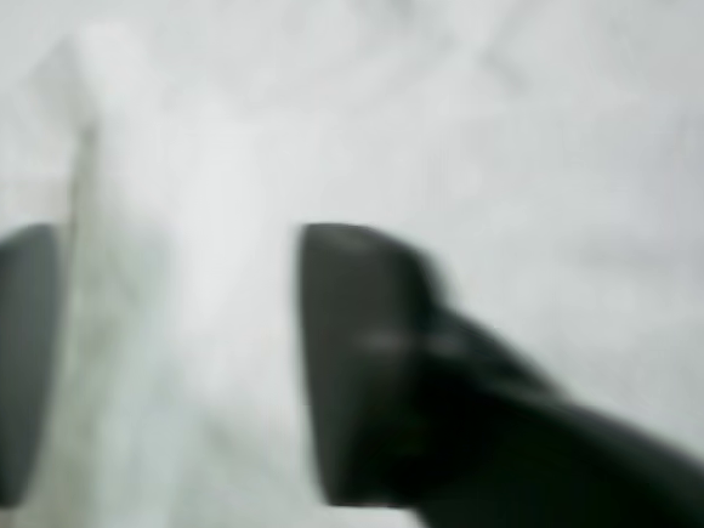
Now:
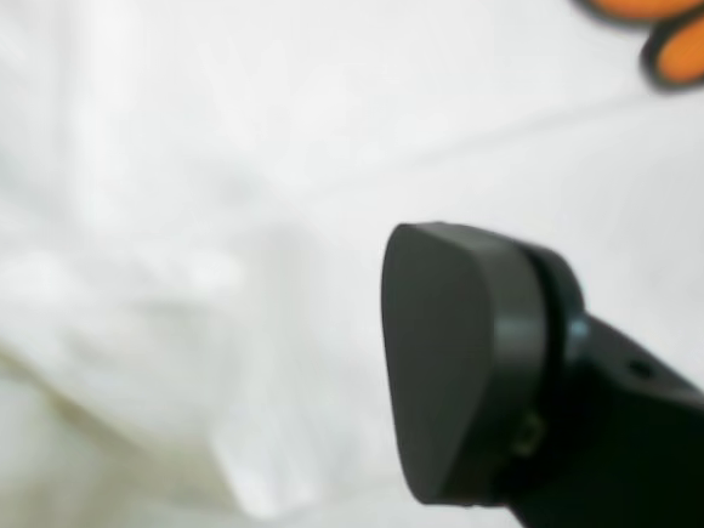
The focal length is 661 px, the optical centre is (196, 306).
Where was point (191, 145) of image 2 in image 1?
[258, 381]
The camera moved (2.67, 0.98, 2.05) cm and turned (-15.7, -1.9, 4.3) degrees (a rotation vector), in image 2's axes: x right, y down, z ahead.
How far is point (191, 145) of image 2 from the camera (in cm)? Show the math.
In image 1: (258, 381)
Lens distortion: small
Corrected for the turn = (258, 381) rotated by (15.7, 1.9, -4.3) degrees = (280, 193)
Disparity in x = 280 − 191 = 89 px
Pixels from centre = 280 − 196 = 84 px
Depth = (focal length × move right − pixels from centre × move ahead) ÷ disparity = (661 × 2.67 − 84 × 2.05) ÷ 89 = (1764.87 − 172.2) ÷ 89 = 1592.67 ÷ 89 = 17.9 cm
